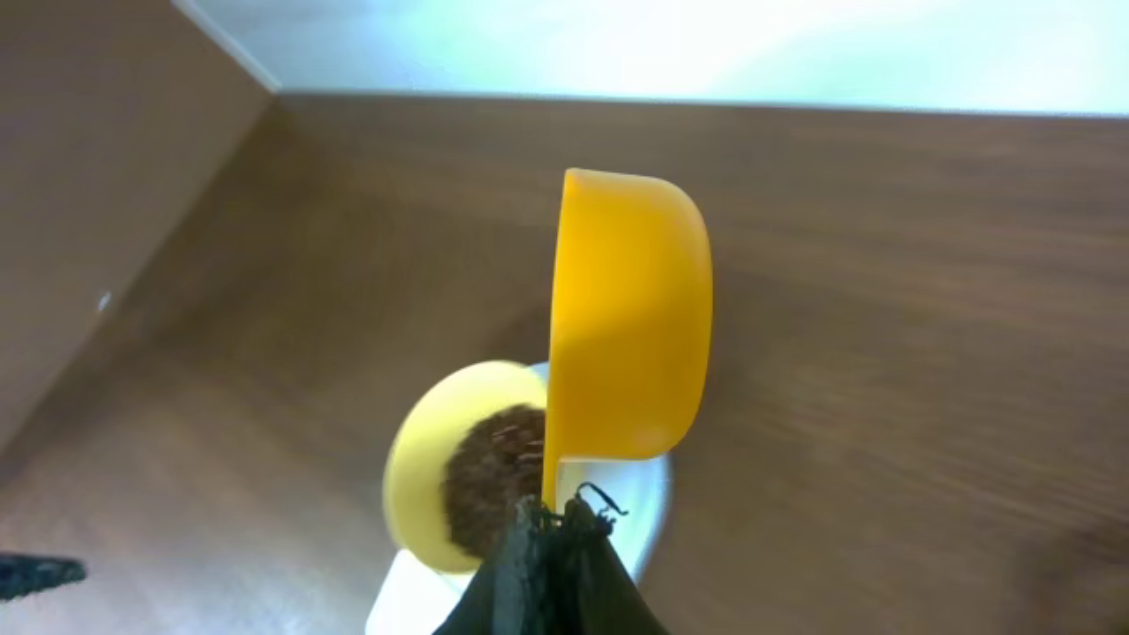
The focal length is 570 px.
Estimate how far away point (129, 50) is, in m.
0.77
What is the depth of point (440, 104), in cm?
68.7
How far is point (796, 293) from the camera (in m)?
0.37
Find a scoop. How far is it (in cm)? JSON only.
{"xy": [632, 276], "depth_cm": 10.1}
